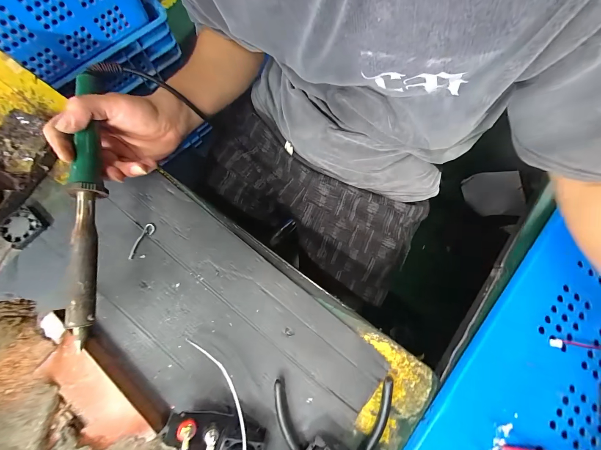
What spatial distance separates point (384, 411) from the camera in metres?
0.268

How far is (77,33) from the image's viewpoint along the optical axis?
0.474 metres

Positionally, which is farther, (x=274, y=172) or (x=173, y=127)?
(x=274, y=172)

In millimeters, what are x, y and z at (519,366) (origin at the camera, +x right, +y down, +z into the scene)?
(240, 156, 278)

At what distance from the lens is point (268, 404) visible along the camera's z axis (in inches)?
10.82

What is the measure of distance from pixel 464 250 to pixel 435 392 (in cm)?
100.7

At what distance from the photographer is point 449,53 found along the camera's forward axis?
0.167m

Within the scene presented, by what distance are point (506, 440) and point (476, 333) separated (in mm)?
103

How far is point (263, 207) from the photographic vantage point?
0.465 metres

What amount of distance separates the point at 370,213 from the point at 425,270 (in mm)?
887

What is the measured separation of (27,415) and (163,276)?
165mm

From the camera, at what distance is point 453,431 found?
0.262m

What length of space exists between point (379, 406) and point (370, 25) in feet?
1.165

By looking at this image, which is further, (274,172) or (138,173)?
(274,172)

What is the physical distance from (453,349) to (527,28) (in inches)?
12.14

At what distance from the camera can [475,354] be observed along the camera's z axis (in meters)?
0.281

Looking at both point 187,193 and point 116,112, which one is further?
point 187,193

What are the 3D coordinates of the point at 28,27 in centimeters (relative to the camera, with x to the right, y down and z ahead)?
(-45.6, -33.1, 42.5)

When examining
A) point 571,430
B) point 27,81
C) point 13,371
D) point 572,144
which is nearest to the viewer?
point 572,144

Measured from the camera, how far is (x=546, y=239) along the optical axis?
30.8cm

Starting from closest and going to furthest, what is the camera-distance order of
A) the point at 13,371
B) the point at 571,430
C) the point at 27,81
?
the point at 13,371
the point at 571,430
the point at 27,81

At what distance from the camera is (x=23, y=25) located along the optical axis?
42.3 centimetres

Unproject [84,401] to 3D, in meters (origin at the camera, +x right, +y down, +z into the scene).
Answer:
(-0.218, 0.179, 0.257)
